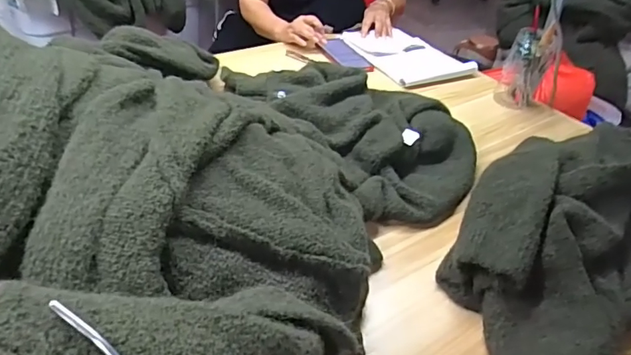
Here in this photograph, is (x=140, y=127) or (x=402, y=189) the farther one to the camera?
(x=402, y=189)

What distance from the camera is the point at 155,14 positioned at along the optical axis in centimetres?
139.1

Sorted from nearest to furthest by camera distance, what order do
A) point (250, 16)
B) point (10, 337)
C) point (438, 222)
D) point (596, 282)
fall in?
point (10, 337)
point (596, 282)
point (438, 222)
point (250, 16)

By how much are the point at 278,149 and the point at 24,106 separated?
9.50 inches

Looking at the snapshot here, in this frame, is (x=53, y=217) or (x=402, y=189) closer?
(x=53, y=217)

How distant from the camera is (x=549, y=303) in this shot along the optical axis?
58.7 cm

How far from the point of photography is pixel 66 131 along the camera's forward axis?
454 mm

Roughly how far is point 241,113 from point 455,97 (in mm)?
628

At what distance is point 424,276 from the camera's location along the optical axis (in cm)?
64.4

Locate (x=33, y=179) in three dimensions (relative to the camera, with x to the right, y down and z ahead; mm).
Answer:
(-224, 1, 396)

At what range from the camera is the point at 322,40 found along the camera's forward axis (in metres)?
1.150

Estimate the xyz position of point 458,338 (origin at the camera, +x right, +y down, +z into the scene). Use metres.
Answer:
(0.166, 0.186, 0.575)

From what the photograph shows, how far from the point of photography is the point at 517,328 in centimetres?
57.7

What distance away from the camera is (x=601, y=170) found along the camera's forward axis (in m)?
0.641

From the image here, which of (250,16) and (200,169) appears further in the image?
(250,16)

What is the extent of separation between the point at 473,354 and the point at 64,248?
0.436 metres

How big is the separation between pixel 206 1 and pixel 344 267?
4.373ft

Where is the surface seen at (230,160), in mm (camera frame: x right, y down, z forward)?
(-82, -16, 482)

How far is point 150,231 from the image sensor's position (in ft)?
1.251

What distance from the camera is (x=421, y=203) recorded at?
721 mm

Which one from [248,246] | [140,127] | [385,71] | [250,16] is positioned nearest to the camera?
[248,246]

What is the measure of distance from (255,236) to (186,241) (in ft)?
0.196

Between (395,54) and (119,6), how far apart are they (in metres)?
0.738
